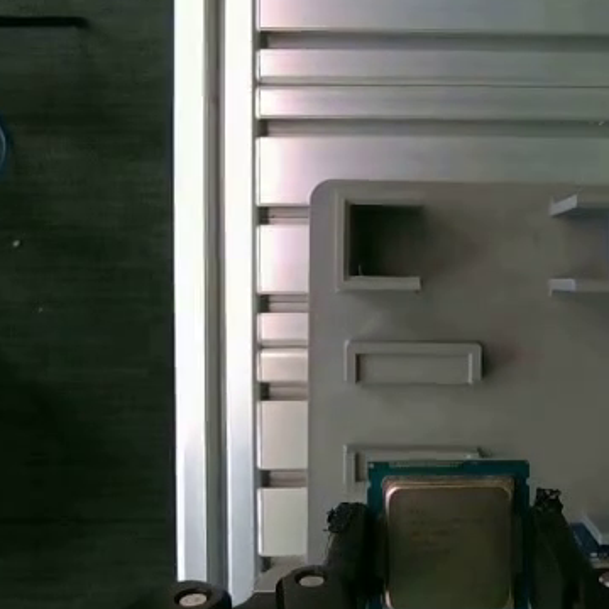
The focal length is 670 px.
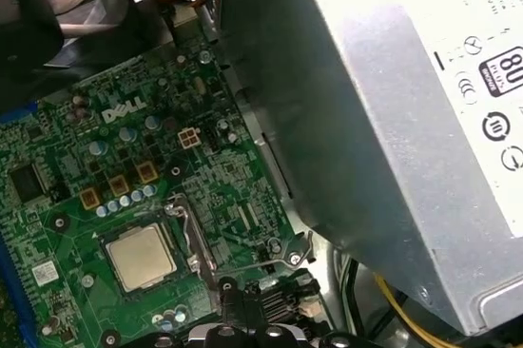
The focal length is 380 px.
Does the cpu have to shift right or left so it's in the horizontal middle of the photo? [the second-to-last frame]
left
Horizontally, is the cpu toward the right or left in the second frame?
left
